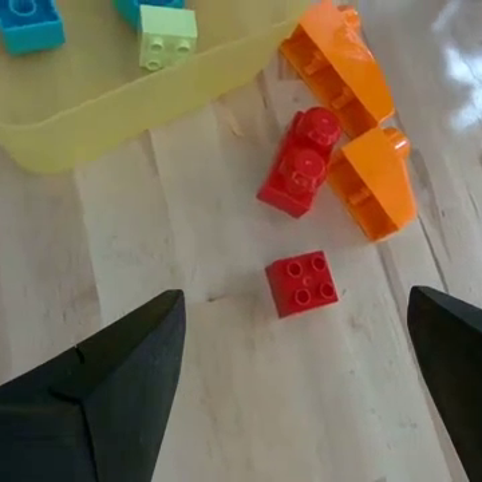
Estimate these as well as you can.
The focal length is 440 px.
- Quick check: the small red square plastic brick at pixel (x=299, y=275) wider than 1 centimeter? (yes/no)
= yes
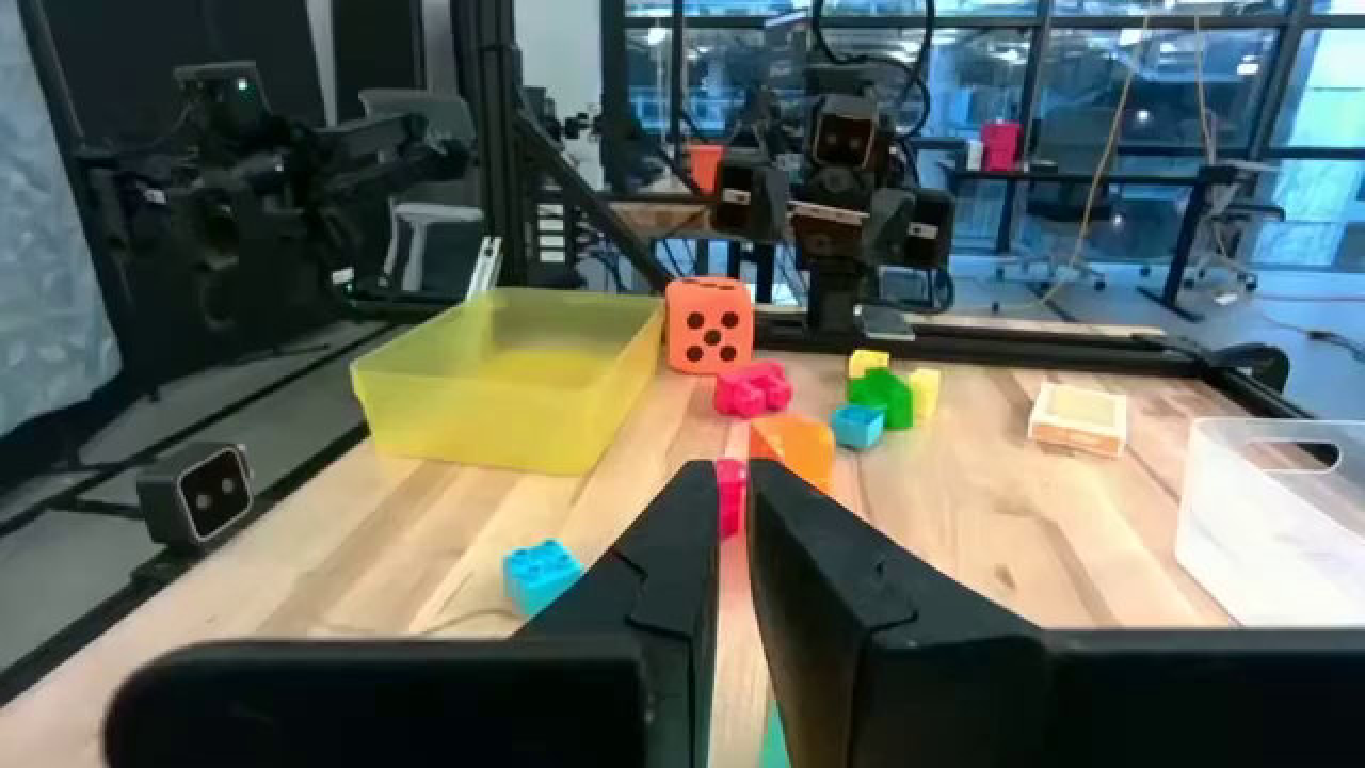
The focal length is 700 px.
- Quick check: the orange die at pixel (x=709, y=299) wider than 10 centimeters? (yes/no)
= no
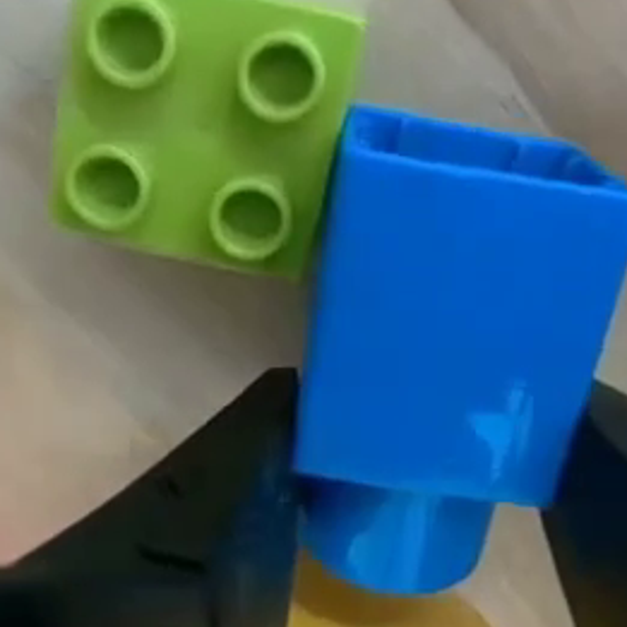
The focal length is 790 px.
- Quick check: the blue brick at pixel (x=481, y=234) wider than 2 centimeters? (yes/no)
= yes
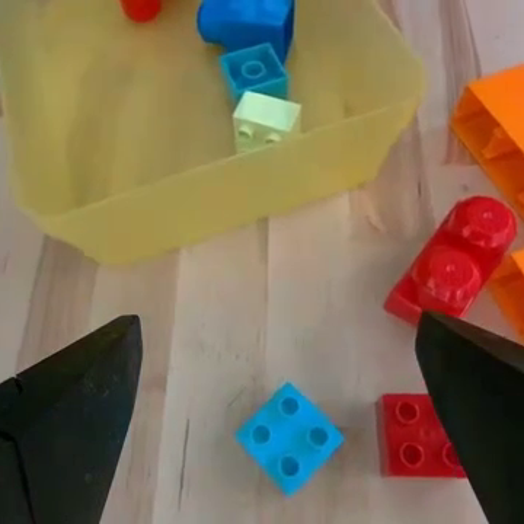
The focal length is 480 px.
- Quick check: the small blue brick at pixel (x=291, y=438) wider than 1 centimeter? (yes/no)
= yes
